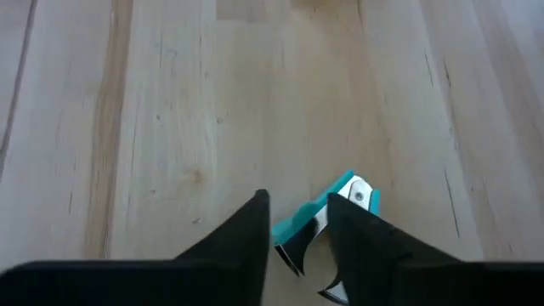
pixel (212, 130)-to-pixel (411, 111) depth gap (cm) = 2.2
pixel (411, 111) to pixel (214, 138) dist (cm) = 11.4
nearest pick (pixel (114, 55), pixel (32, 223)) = pixel (32, 223)
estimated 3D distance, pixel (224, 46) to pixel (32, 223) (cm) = 12.2
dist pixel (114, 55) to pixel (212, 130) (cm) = 6.5
